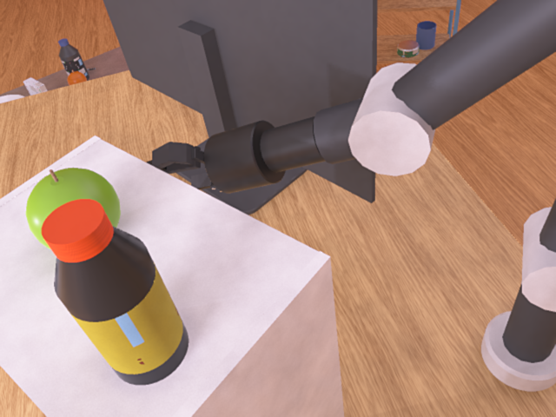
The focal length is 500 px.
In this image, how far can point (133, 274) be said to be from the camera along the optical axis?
254 millimetres

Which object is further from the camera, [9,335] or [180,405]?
[9,335]

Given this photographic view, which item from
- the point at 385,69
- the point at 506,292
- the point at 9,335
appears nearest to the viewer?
the point at 9,335

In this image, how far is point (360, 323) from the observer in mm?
670

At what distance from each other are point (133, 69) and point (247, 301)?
0.795 metres

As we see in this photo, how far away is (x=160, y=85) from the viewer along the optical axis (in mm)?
958

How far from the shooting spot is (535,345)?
54.1cm

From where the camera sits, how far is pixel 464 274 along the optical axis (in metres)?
0.702

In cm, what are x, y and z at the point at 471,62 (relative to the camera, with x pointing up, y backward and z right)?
(10.4, -35.7, 13.7)

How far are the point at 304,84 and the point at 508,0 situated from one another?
335mm

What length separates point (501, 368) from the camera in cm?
57.3

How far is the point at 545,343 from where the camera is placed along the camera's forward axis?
0.536 m

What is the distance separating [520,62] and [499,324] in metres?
0.369

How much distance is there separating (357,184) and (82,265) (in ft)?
1.633

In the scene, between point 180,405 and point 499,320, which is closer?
point 180,405

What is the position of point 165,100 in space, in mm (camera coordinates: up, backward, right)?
(243, -1129, -253)

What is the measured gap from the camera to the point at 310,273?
350 mm
